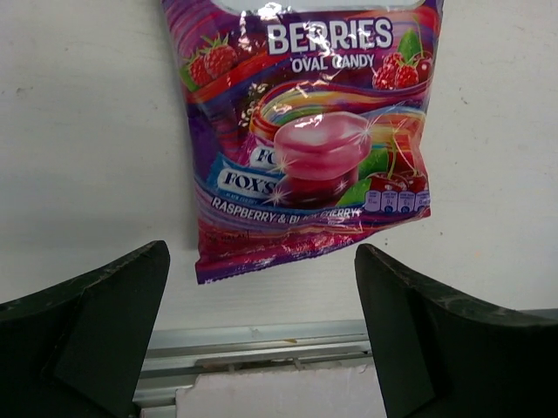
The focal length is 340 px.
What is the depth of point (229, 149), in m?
0.147
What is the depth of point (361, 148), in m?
0.162
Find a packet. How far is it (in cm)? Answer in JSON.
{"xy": [307, 102], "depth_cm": 14.3}
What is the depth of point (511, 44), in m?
0.192
